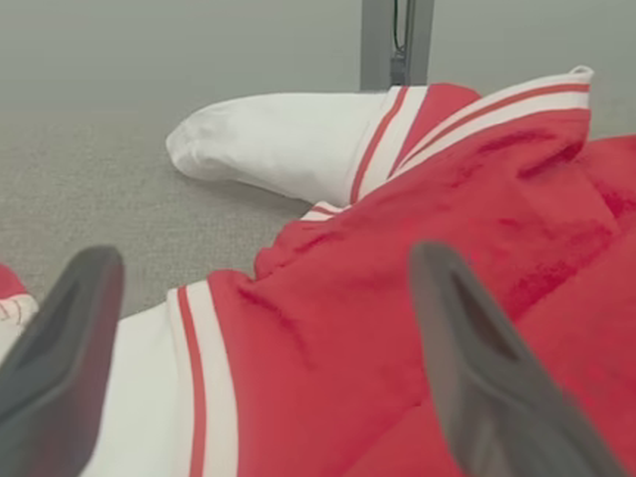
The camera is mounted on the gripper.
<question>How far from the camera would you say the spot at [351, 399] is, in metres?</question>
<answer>0.214</answer>
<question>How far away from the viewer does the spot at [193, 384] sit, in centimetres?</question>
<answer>22.8</answer>
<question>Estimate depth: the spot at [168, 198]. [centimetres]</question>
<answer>34.2</answer>
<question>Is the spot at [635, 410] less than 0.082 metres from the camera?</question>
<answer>no</answer>
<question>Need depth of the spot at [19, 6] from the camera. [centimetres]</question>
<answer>69.5</answer>
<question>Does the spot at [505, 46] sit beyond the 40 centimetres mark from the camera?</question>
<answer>yes</answer>
